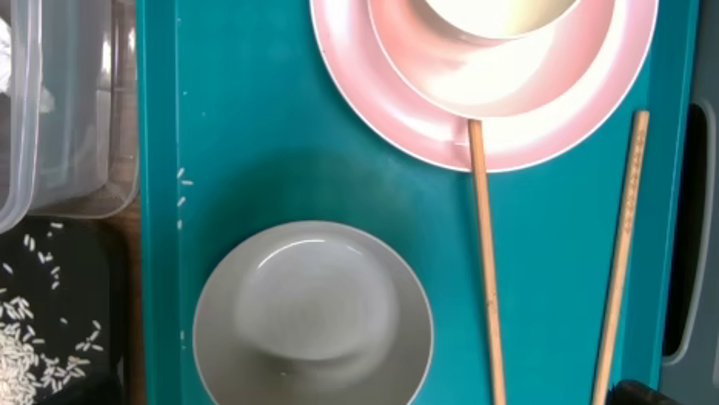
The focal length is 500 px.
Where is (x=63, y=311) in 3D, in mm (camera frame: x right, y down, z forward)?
(-170, 63, 286)

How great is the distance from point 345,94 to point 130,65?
11.9 centimetres

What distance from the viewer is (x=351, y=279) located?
0.949ft

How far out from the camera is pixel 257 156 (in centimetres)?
28.5

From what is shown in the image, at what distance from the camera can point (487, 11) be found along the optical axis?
7.58 inches

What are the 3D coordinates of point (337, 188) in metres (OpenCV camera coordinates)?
(-0.012, -0.008, 0.288)

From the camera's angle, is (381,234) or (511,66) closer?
(511,66)

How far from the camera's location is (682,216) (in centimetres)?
28.8

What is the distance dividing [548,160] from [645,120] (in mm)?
61

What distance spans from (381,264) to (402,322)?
36 millimetres

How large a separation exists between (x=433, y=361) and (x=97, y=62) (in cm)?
25.2

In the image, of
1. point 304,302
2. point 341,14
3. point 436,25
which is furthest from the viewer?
point 304,302

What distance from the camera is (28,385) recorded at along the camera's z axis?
288mm

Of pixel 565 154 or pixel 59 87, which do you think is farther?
pixel 565 154

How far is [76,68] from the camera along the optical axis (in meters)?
0.245

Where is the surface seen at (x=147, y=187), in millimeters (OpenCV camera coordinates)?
(-113, -8, 268)

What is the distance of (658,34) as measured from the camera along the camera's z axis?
0.290 metres

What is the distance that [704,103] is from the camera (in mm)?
274

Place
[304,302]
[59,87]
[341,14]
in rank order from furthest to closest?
[304,302]
[341,14]
[59,87]

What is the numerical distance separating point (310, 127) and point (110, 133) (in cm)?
10.9

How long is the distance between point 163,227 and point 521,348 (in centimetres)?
22.3

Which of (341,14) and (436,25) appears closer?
(436,25)

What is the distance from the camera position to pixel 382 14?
0.748 feet
